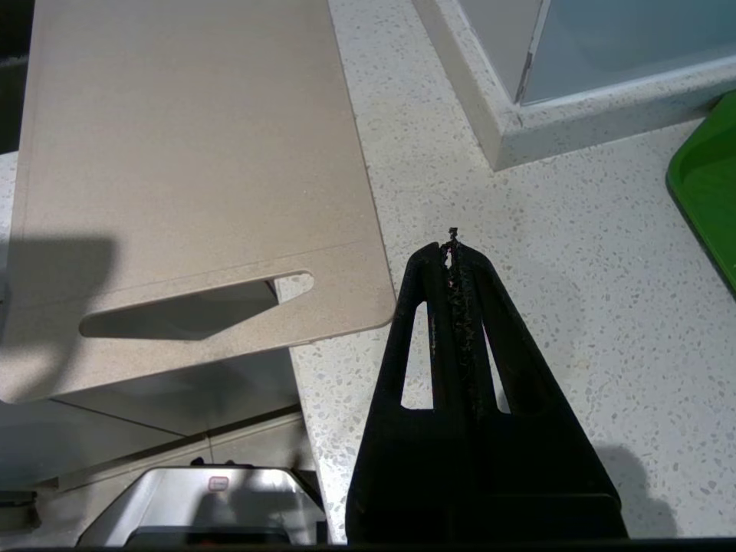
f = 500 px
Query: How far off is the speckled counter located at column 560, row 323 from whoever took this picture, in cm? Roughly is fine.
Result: Depth: 29 cm.
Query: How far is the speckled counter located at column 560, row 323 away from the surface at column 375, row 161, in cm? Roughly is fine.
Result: The distance is about 17 cm.
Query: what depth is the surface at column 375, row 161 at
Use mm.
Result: The surface at column 375, row 161 sits about 360 mm away.
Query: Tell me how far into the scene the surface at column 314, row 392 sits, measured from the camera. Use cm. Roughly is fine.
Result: It's about 29 cm away.
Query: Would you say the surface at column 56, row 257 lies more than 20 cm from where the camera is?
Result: Yes
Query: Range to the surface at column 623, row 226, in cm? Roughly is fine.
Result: Approximately 32 cm.
